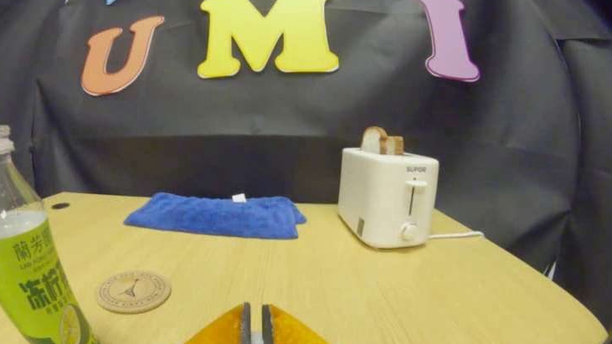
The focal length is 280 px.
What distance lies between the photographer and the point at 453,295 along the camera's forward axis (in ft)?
0.908

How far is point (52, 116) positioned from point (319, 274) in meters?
1.230

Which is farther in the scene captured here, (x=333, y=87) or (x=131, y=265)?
(x=333, y=87)

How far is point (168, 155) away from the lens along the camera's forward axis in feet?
2.382

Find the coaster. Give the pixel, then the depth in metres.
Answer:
[133, 290], 0.233 metres

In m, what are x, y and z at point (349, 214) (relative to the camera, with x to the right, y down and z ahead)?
(0.088, 0.092, 0.534)

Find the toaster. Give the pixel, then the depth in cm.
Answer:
[387, 197], 42.6 cm

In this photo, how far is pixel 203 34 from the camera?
685mm

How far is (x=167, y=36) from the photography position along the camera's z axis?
2.286ft

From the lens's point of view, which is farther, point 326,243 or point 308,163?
point 308,163

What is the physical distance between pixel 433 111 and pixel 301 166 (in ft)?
1.251

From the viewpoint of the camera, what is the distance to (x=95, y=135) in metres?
0.746

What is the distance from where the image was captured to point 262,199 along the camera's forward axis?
67.7cm

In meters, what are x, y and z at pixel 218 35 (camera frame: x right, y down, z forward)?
(-0.224, -0.459, 0.681)

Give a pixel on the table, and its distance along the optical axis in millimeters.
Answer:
(391, 304), 266 millimeters

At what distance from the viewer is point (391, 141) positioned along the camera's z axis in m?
0.510

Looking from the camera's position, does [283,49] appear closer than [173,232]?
No

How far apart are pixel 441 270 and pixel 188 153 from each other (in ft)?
2.239

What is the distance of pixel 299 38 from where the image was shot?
2.144ft

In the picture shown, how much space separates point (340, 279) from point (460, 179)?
528 millimetres
